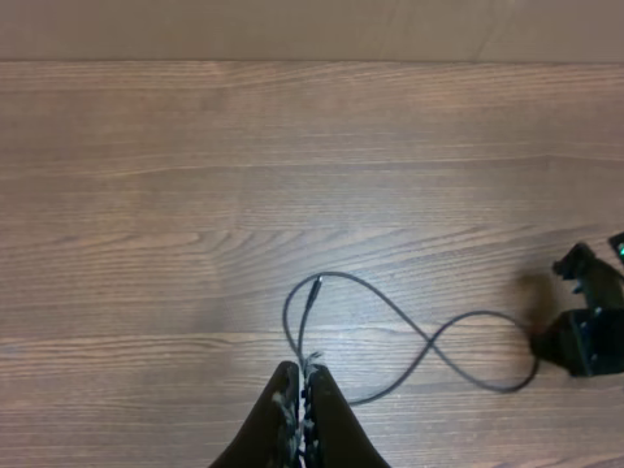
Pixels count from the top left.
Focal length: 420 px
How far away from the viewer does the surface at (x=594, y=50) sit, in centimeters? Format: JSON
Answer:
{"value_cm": 62.8}
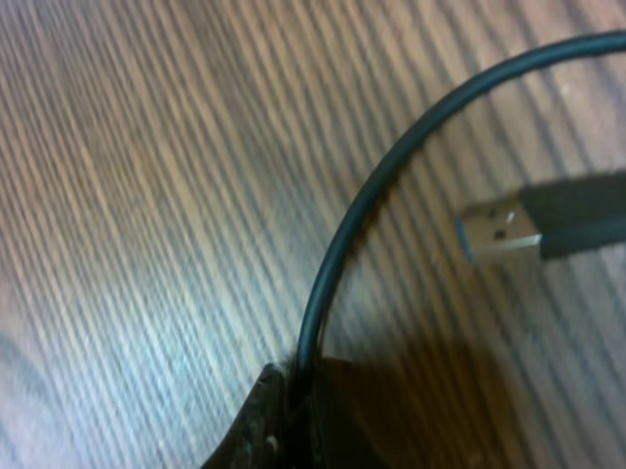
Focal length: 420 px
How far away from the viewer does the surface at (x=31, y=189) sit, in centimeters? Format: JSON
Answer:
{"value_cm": 11.8}
